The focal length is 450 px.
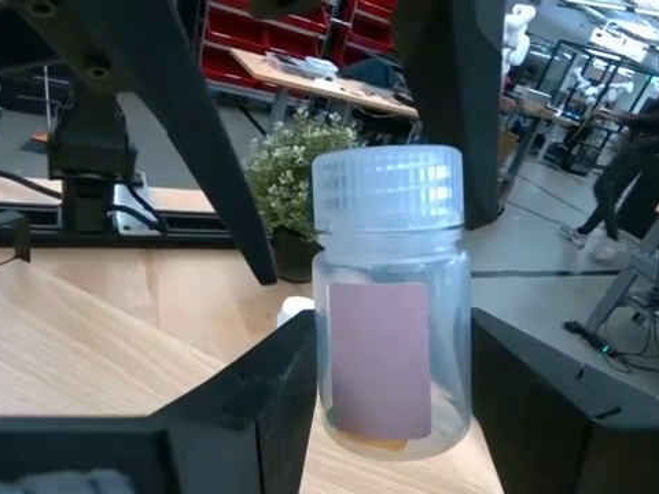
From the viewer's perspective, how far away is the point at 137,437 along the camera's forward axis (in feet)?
0.114

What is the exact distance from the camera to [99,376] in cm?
22.4

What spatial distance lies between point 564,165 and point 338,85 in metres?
4.195

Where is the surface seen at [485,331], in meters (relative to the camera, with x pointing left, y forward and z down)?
(-0.032, 0.089, 0.017)

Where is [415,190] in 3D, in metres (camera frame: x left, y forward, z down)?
(-0.016, 0.085, -0.011)

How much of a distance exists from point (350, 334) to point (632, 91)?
20.707 ft

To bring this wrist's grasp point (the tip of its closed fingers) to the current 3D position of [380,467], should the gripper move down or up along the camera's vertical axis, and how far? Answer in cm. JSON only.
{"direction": "down", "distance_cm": 9.2}

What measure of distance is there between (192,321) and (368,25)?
14.929 ft

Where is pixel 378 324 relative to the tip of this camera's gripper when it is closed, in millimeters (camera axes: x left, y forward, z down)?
(5, -23, -4)

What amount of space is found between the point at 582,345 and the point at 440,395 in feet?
8.631

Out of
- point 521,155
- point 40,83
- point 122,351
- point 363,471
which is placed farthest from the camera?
point 521,155

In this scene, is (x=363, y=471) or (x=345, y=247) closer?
(x=345, y=247)

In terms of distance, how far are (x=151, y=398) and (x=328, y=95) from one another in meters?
2.455

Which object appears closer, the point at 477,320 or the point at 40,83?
the point at 477,320

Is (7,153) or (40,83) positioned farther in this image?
(40,83)

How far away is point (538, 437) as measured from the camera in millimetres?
69

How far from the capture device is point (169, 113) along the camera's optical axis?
9.1 cm

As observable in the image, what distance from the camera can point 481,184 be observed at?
99 millimetres

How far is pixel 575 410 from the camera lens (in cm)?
5.9

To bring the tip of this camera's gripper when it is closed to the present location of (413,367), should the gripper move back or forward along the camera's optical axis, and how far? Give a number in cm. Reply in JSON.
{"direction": "back", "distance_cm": 2.2}

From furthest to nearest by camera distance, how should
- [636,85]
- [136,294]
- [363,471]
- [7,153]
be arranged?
[636,85], [7,153], [136,294], [363,471]

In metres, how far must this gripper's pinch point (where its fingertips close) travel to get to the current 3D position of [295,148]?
0.408

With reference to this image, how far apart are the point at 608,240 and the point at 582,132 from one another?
87.92 inches

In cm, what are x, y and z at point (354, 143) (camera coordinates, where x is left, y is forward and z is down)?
(-3.0, 51.4, -12.0)

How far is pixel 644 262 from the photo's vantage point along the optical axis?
222.0 centimetres

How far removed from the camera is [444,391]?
3.48 inches

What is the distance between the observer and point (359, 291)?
0.087 m
